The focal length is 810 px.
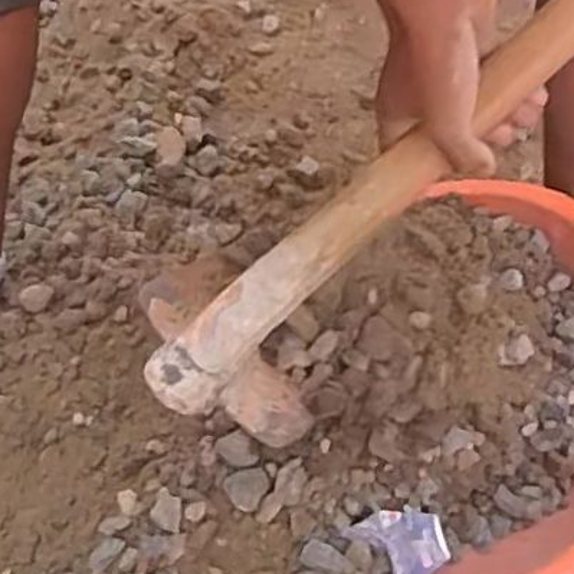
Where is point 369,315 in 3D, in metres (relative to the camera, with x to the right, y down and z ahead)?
(0.068, 0.025, 0.690)

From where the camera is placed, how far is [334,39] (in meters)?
1.177

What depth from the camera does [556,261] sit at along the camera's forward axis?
838 mm

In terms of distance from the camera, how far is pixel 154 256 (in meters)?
0.893

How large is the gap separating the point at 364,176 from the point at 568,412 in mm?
395

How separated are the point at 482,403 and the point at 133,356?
13.55 inches

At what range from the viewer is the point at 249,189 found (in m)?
0.994

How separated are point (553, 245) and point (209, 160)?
40.4 cm

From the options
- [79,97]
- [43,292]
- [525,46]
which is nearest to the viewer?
[525,46]

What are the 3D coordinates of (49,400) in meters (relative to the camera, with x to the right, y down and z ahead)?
(-0.240, 0.115, 0.803)

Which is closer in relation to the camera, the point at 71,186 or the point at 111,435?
the point at 111,435

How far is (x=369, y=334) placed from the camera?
2.238ft

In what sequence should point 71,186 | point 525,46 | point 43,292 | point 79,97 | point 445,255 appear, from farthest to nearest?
point 79,97
point 71,186
point 43,292
point 445,255
point 525,46

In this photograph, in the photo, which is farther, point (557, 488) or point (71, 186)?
point (71, 186)

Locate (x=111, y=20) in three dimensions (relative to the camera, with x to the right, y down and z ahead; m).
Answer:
(-0.226, -0.338, 1.074)

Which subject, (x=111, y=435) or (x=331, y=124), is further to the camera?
(x=331, y=124)

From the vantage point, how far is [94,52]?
1071 mm

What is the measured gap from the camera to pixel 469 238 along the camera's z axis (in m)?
0.784

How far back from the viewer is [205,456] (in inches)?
29.57

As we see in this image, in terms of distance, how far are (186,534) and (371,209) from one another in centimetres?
36.1

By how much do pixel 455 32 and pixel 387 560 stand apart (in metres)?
0.457

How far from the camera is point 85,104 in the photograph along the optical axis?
3.446 feet

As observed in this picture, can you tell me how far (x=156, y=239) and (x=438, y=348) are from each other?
355mm
